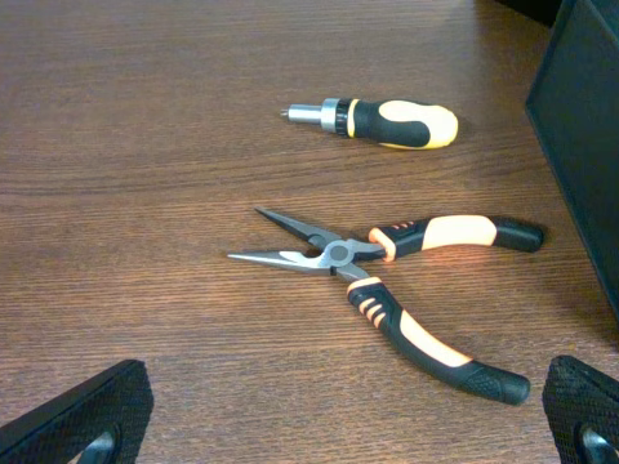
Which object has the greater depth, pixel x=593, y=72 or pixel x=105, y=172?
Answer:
Pixel x=105, y=172.
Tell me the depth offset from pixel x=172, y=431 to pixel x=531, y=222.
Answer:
0.036 m.
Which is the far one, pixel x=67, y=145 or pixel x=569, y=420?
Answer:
Pixel x=67, y=145.
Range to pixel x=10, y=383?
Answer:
0.215 m.
